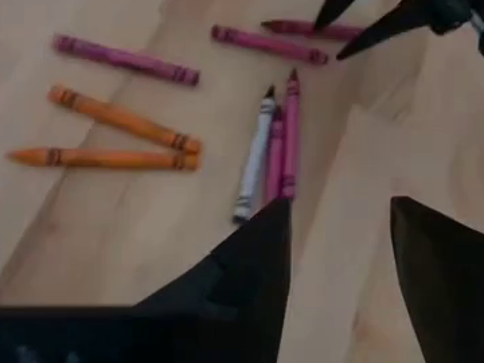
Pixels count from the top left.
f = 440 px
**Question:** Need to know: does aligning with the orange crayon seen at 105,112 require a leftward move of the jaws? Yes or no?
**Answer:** yes

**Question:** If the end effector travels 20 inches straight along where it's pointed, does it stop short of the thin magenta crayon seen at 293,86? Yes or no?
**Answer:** no

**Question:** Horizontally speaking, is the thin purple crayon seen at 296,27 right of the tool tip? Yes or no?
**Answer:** no

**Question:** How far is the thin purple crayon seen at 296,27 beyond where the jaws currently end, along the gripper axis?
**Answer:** approximately 8.7 inches

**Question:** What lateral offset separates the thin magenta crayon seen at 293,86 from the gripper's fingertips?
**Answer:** left by 0.8 inches

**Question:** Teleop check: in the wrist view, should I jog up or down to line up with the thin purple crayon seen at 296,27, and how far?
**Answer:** up by 1.1 inches

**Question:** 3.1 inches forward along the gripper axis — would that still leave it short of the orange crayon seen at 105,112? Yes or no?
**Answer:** yes

